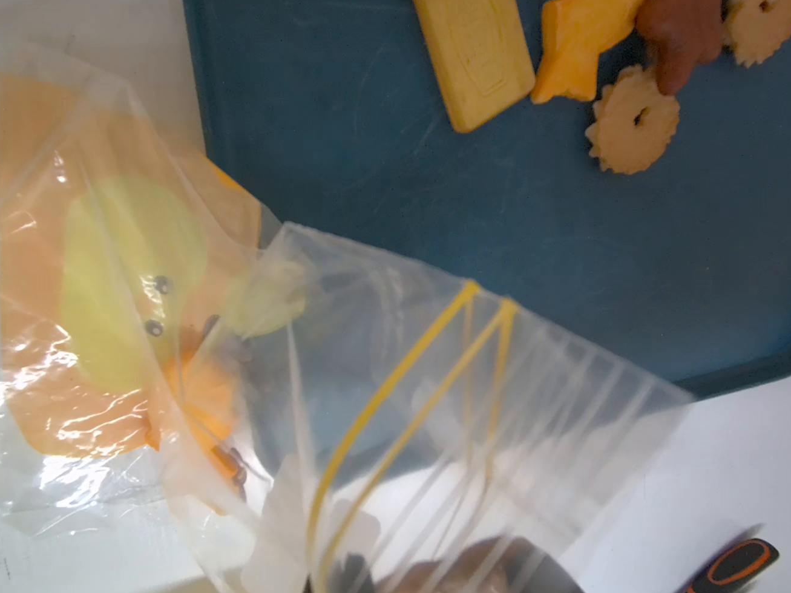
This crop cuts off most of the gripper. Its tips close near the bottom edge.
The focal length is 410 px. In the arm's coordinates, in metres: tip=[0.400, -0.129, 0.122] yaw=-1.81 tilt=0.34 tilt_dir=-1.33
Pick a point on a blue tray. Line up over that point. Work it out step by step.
Blue tray: at (695, 263)
Going straight down, the gripper lands at: (274, 395)
Error right in the picture ≈ 0.232 m
Error up in the picture ≈ 0.049 m
Picture right, in the arm's axes = (cos(yaw), sin(yaw)) = (cos(-1.81), sin(-1.81)) = (-0.237, -0.972)
Picture up, in the arm's axes = (-sin(yaw), cos(yaw)) = (0.972, -0.237)
Move = error right × picture right + error up × picture up = 0.232 × (-0.237, -0.972) + 0.049 × (0.972, -0.237) = (-0.007, -0.237) m
New position = tip + move = (0.400, -0.129) + (-0.007, -0.237) = (0.393, -0.366) m
Distance to move = √((-0.007)² + (-0.237)²) = 0.237 m
Lined up already (within 0.02 m)? 0.237 ≥ 0.02, so no
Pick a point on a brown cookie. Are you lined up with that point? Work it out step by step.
Brown cookie: at (678, 16)
Going straight down, the gripper lands at: (274, 395)
Error right in the picture ≈ 0.163 m
Error up in the picture ≈ 0.146 m
Picture right, in the arm's axes = (cos(yaw), sin(yaw)) = (cos(-1.81), sin(-1.81)) = (-0.237, -0.972)
Picture up, in the arm's axes = (-sin(yaw), cos(yaw)) = (0.972, -0.237)
Move = error right × picture right + error up × picture up = 0.163 × (-0.237, -0.972) + 0.146 × (0.972, -0.237) = (0.103, -0.193) m
New position = tip + move = (0.400, -0.129) + (0.103, -0.193) = (0.503, -0.322) m
Distance to move = √(0.103² + (-0.193)²) = 0.219 m
Lined up (within 0.02 m)? 0.219 ≥ 0.02, so no
